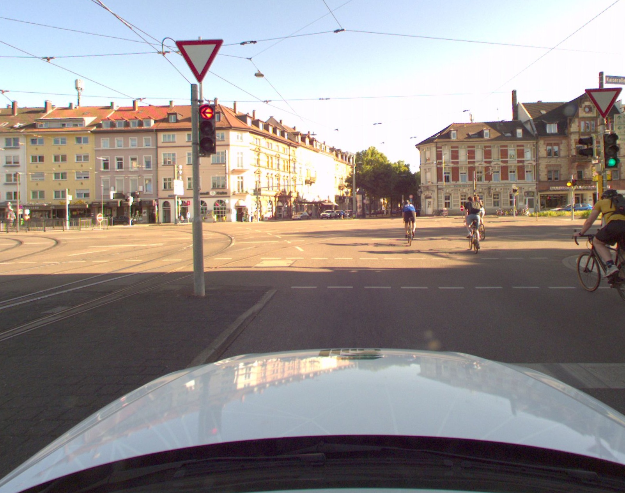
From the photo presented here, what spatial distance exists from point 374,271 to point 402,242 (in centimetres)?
678

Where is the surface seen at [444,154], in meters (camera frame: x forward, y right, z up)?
(54.99, 20.32, 13.76)

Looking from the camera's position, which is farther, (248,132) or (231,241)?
(248,132)

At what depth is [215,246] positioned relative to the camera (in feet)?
49.7

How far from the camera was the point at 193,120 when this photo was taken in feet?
20.8

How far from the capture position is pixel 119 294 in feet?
22.4

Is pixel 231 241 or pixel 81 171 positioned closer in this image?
pixel 231 241

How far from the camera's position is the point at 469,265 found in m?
9.20

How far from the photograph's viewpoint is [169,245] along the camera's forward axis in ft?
52.9

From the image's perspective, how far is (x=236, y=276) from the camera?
8206 mm

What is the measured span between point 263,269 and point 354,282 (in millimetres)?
2491

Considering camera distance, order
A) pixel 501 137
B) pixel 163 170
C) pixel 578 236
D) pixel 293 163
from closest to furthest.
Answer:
pixel 578 236 → pixel 501 137 → pixel 163 170 → pixel 293 163

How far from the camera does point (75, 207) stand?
6002 cm

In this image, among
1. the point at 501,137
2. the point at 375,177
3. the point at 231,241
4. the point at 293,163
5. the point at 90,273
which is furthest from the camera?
the point at 293,163

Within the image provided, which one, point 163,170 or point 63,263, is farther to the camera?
point 163,170

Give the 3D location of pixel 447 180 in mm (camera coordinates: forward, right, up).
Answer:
(60697, 22717, 10867)

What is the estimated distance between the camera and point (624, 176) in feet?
171

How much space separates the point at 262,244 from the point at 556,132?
56.5 metres

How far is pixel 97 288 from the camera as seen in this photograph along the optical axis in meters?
7.51

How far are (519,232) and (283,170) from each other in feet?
186

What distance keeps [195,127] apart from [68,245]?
1463 centimetres

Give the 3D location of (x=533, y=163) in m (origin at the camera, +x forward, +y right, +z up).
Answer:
(53.24, 33.43, 12.21)

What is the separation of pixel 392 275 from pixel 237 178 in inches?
2107
